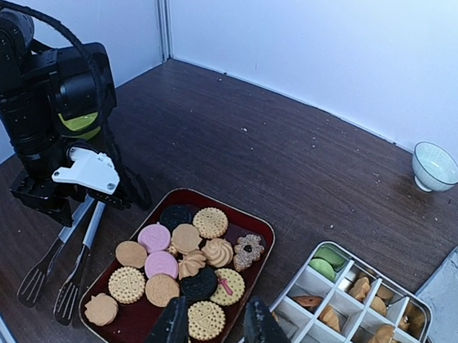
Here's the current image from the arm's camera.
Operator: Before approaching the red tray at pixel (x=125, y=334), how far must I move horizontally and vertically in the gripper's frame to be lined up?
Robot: Left 0.102 meters and down 0.199 meters.
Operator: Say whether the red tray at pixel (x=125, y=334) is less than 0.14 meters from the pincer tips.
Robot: No.
